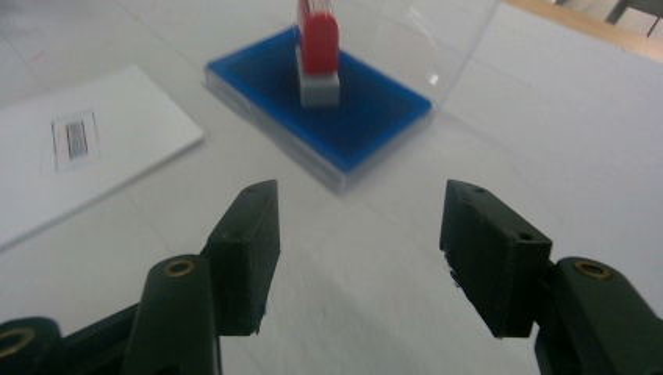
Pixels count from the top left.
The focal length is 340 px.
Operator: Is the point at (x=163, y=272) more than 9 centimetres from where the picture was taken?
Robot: No
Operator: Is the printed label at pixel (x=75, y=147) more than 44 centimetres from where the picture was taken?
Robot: No
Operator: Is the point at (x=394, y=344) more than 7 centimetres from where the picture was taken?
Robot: Yes
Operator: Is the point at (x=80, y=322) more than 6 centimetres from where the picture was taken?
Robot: Yes
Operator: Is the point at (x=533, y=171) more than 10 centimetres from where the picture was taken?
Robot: Yes
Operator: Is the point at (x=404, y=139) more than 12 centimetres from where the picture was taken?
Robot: Yes
